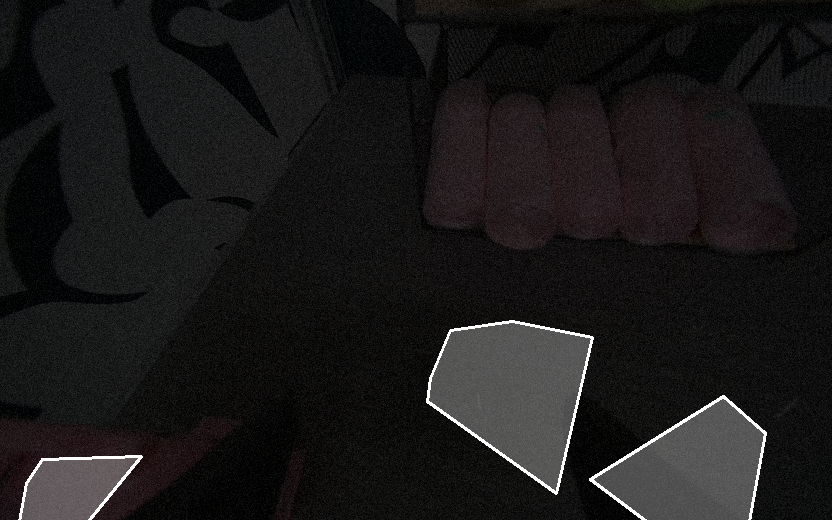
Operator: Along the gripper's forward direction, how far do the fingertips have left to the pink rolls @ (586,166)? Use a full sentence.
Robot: Along the tool axis, the pink rolls @ (586,166) sit beyond the tool tip by 16.5 cm.
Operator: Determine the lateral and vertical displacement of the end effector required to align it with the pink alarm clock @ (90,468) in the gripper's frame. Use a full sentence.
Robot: The sideways and vertical offset from the gripper's axis to the pink alarm clock @ (90,468) is 9.6 cm left and 0.2 cm down.
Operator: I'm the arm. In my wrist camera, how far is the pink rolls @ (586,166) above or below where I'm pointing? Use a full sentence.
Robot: On the wrist cam picture, the pink rolls @ (586,166) are away from where the fingers aim, vertically, by 4.1 cm up.
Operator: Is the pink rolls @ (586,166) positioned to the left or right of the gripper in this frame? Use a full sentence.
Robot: With respect to the fingers, the pink rolls @ (586,166) are located on the right.
